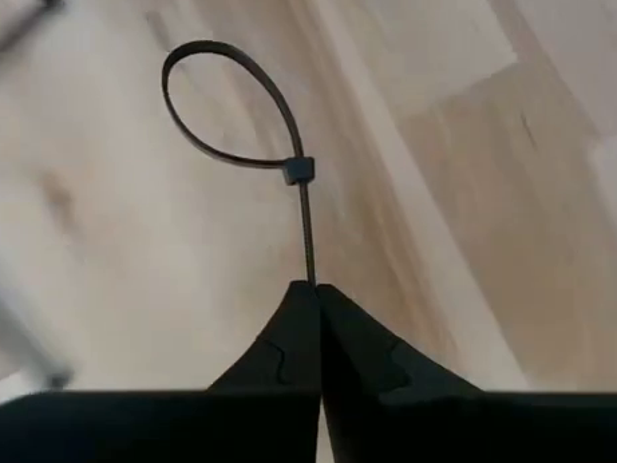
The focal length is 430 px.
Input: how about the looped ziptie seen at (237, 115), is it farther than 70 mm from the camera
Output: Yes.
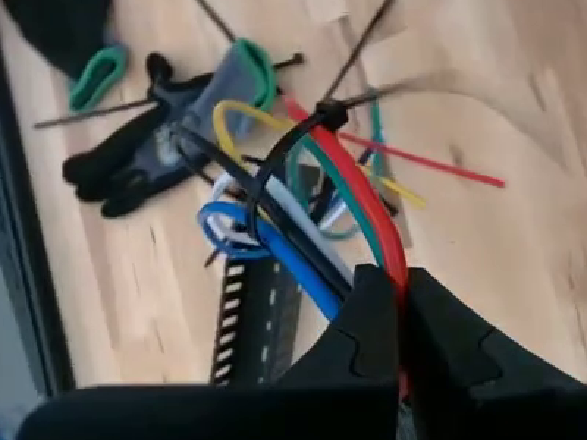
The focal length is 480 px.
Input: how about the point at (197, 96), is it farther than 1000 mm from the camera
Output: No.
